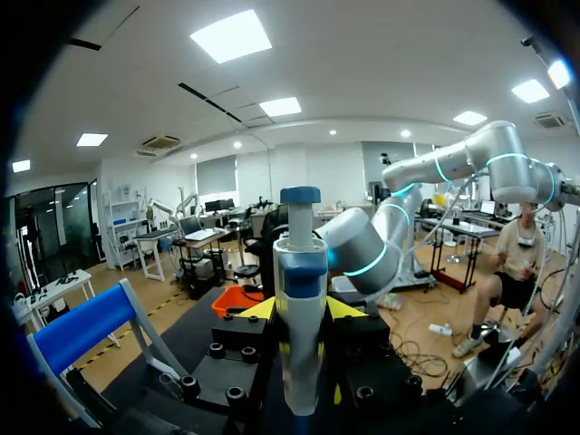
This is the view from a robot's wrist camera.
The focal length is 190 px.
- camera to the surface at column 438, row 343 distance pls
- 0.99 meters
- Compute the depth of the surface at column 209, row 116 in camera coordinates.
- 2.63 meters
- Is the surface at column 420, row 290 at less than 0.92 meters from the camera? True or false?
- False
